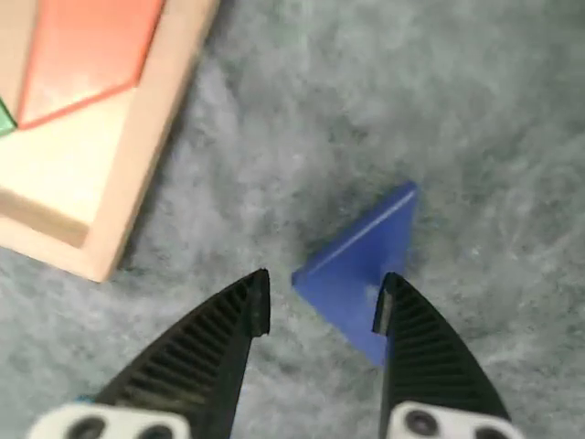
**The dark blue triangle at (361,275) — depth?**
13.1 centimetres

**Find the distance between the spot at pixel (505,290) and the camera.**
13.8 centimetres

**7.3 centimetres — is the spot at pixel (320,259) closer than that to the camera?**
No

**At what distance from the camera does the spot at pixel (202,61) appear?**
11.2 centimetres

